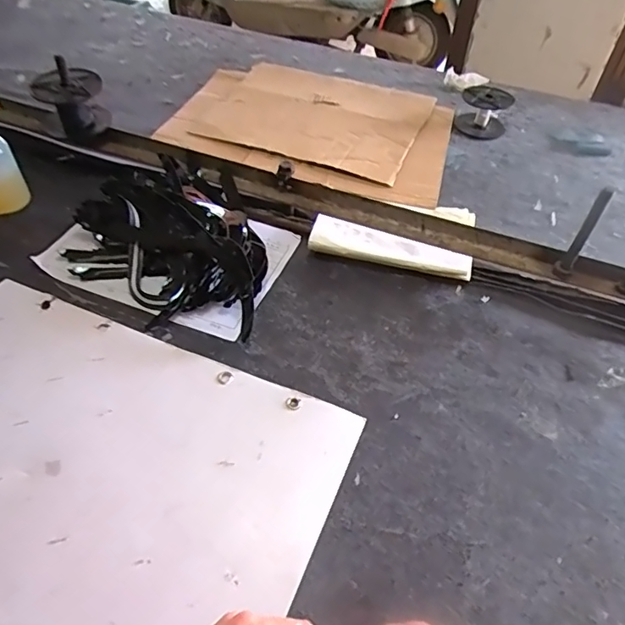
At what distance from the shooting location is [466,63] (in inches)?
74.64

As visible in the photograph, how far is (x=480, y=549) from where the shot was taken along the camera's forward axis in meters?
0.440

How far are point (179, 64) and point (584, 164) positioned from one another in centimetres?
80.3

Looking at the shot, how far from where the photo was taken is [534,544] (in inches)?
17.43

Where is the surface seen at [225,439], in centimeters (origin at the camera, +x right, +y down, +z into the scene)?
(-8.4, 12.3, 50.3)

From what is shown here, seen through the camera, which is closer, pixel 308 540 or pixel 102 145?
pixel 308 540

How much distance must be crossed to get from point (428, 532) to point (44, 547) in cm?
32.5

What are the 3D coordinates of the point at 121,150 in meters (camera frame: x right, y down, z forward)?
(-0.291, -0.248, 0.789)

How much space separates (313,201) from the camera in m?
0.714

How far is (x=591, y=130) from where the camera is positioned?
99.8 centimetres

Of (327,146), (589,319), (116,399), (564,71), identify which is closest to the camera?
(116,399)

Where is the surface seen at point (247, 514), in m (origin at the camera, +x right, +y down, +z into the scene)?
(-0.057, 0.178, 0.458)

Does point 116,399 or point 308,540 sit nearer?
point 308,540

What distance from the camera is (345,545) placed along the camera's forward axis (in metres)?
0.441

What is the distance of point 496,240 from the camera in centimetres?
65.2

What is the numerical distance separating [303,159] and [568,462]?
0.580 metres

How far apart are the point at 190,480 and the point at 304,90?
31.51 inches

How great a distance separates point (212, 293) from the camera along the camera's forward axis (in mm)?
616

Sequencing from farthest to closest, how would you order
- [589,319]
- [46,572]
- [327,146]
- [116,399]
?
[327,146], [589,319], [116,399], [46,572]

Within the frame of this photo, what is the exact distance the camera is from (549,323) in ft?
2.081

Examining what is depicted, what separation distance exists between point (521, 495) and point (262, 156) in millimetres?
628

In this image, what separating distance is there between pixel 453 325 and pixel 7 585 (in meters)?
0.505

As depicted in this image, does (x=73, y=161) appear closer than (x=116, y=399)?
No
